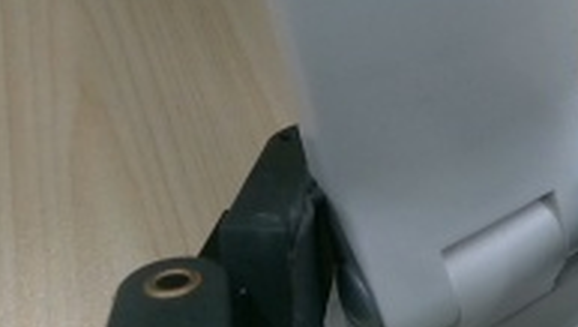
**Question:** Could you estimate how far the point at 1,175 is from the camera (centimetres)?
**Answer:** The point at 1,175 sits about 15.4 cm away.

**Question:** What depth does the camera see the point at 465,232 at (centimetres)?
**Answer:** The point at 465,232 sits about 7.0 cm away.

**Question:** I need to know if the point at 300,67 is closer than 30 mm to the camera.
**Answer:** no

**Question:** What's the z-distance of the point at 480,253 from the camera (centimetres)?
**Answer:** Around 7.1 cm.

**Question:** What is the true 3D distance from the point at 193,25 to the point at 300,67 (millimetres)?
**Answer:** Close to 125 mm.

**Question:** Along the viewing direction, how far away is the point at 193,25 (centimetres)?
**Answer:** Looks like 17.8 cm.

